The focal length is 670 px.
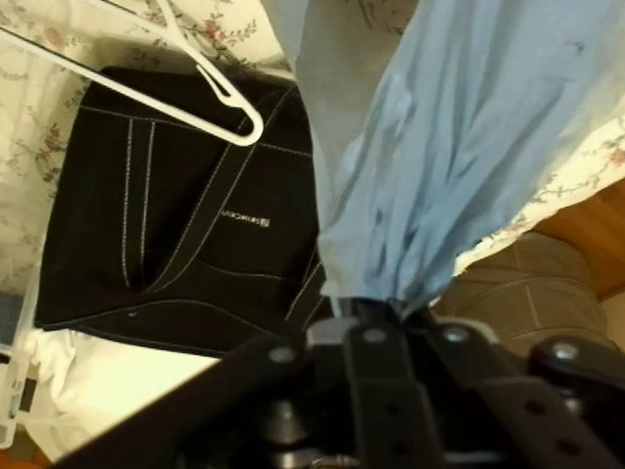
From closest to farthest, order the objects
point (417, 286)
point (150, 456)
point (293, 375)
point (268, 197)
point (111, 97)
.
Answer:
point (150, 456) < point (293, 375) < point (417, 286) < point (111, 97) < point (268, 197)

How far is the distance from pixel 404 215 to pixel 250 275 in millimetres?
724

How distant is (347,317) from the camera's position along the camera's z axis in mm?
150

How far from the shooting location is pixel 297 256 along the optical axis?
82.8 cm

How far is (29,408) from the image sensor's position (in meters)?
0.99

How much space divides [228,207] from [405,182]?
2.153 feet

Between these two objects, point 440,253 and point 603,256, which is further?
point 603,256

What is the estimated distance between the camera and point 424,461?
88mm

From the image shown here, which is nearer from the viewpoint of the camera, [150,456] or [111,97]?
[150,456]

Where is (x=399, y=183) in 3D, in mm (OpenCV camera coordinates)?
(17, -10, 133)

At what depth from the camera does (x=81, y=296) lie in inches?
31.59

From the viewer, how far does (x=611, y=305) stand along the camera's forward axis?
7.227 ft

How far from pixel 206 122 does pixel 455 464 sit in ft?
2.12

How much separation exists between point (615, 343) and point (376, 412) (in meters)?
2.25

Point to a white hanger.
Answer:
(85, 34)

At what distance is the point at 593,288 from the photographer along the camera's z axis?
224.6 centimetres

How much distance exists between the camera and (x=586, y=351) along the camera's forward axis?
0.12 meters

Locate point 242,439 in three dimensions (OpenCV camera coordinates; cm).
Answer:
(-1.2, 3.5, 11.2)
